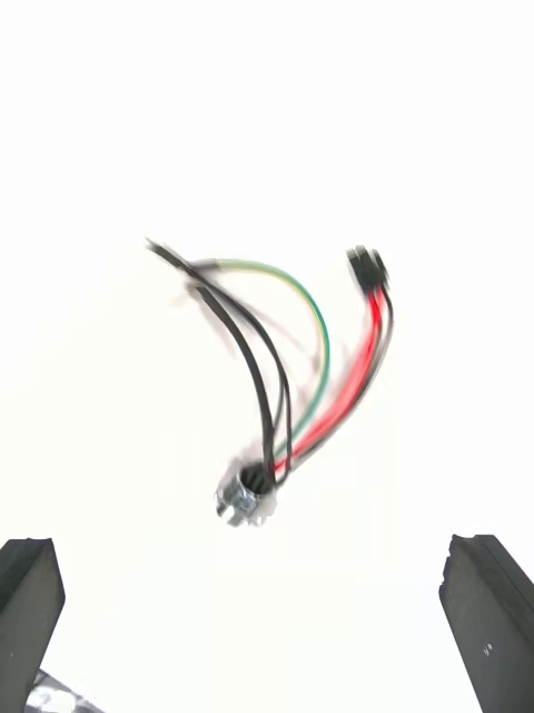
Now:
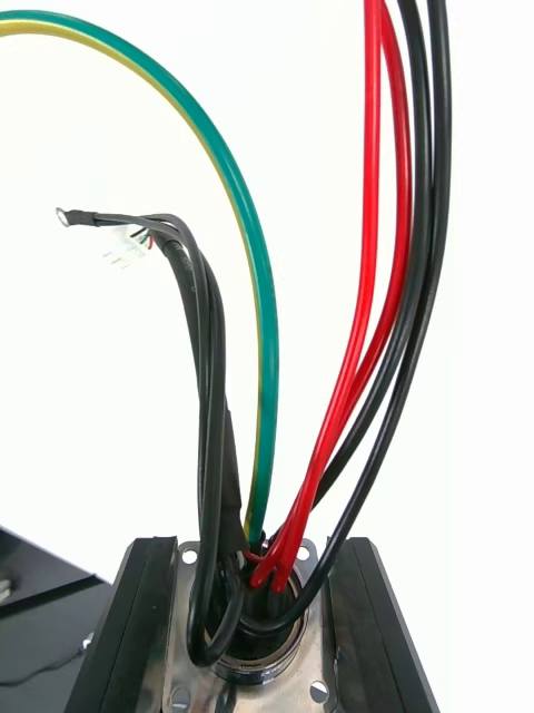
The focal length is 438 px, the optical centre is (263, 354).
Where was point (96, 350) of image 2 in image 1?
[17, 407]
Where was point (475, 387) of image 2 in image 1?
[383, 496]
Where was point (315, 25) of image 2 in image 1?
[266, 131]
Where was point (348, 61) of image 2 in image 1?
[294, 171]
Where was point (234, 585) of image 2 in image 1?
moved
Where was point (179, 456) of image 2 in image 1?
[92, 526]
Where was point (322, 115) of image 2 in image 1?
[265, 216]
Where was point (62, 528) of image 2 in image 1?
out of view
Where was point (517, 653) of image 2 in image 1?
out of view
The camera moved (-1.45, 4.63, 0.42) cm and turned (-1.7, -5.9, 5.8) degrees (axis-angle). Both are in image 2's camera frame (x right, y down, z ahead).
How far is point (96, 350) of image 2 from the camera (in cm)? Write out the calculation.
Same point in image 1: (17, 407)
Lens distortion: small
Without the rotation = (17, 407) rotated by (1.7, 5.9, -5.8) degrees = (79, 413)
Shift in y = 413 - 350 = 63 px
Pixels from centre = 413 - 354 = 59 px
Depth = (focal length * move down - pixels from centre * move ahead) / shift = (438 * 4.63 - 59 * 0.42) / 63 = (2027.94 - 24.78) / 63 = 2003.16 / 63 = 31.8 cm
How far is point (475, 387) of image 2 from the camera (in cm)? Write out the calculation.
Same point in image 1: (383, 496)
Lens distortion: small
Without the rotation = (383, 496) rotated by (1.7, 5.9, -5.8) degrees = (445, 471)
Shift in y = 471 - 387 = 84 px
Pixels from centre = 471 - 354 = 117 px
Depth = (focal length * move down - pixels from centre * move ahead) / shift = (438 * 4.63 - 117 * 0.42) / 84 = (2027.94 - 49.14) / 84 = 1978.8 / 84 = 23.6 cm
